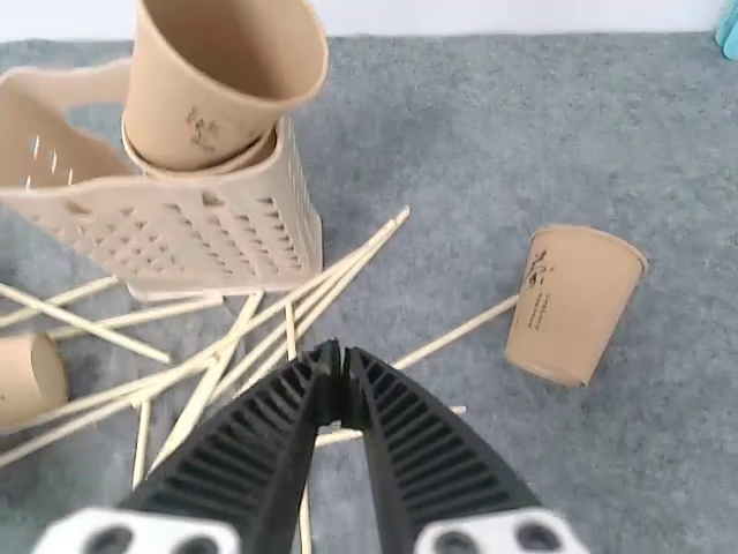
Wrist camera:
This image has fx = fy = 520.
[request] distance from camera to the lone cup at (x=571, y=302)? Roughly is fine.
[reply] 32 centimeters
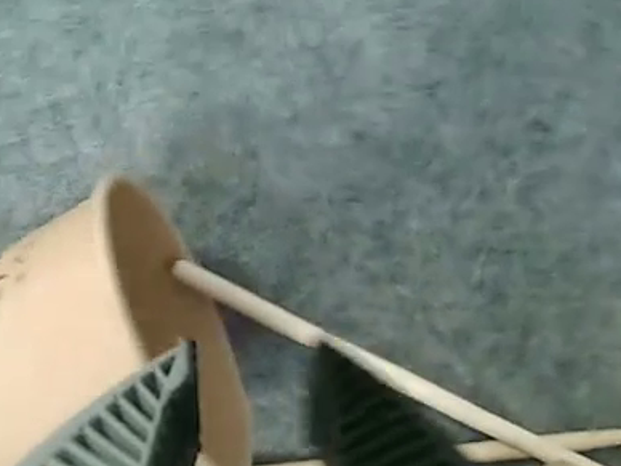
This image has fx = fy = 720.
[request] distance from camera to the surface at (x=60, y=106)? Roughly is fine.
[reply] 21 centimeters
